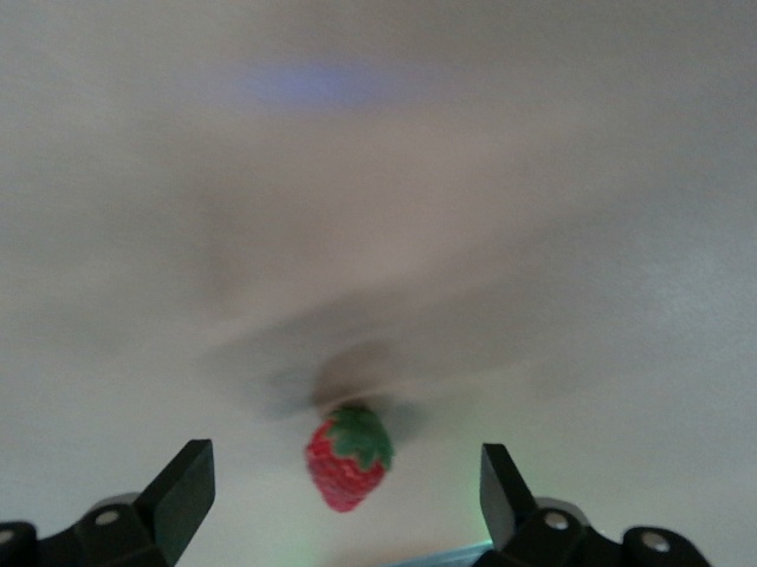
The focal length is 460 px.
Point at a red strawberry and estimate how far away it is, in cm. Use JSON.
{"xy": [348, 454], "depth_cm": 16.6}
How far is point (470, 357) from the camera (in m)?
0.171
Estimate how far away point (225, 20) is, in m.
0.102
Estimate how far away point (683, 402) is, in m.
0.198
